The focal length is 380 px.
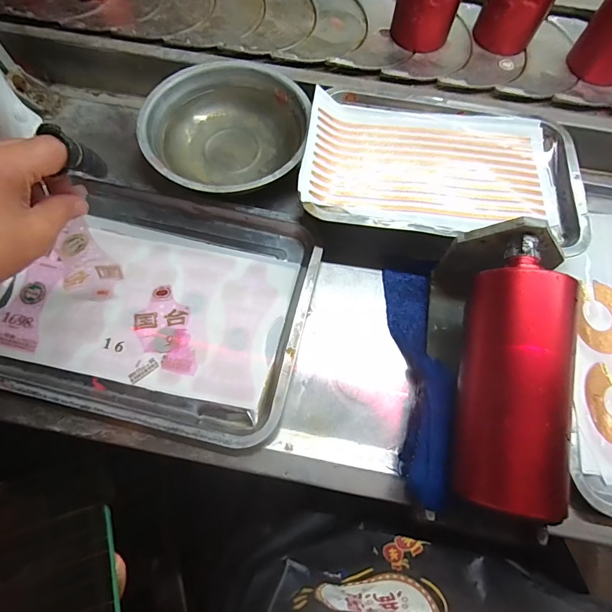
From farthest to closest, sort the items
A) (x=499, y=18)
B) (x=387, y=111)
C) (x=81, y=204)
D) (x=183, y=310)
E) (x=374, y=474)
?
(x=499, y=18)
(x=387, y=111)
(x=183, y=310)
(x=374, y=474)
(x=81, y=204)

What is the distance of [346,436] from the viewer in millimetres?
370

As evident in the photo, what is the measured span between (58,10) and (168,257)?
0.445 metres

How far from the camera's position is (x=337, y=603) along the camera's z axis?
0.863 feet

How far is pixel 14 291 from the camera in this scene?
0.415 m

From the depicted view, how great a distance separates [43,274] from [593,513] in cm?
59.3

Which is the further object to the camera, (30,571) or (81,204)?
(30,571)

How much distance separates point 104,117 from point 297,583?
596mm

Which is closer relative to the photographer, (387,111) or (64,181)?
(64,181)

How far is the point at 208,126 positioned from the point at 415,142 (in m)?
0.265

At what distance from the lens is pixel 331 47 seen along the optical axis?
0.543m

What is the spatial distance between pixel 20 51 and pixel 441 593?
0.842 metres

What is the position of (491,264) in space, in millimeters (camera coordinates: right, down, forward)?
(170, -38, 350)

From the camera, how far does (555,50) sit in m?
0.553

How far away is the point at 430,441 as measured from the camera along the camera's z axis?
0.325 m

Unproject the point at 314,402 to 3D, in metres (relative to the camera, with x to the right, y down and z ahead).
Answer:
(0.009, 0.097, 0.382)

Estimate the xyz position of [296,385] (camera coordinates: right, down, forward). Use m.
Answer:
(-0.010, 0.081, 0.389)

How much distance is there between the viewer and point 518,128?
1.539 ft

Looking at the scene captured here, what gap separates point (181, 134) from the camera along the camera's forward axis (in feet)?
1.594

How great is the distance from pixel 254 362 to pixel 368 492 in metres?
0.163

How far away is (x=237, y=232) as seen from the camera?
17.60 inches

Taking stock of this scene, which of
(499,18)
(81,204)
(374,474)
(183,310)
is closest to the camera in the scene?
(81,204)

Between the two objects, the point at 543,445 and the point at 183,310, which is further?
the point at 183,310
